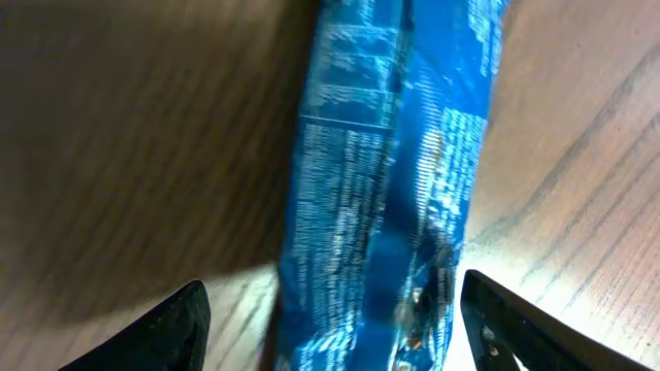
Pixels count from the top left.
Need to know: does aligning with the blue packet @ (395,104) require a leftward move of the jaws? Format: JSON
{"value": false}
Looking down the gripper's axis, how far ahead of the tips is the blue packet in centimetres? Format: JSON
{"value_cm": 1.4}
Along the gripper frame's vertical axis, how far is the blue packet from where the gripper points in centimetres? Format: JSON Count down as positive.
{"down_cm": -5.4}
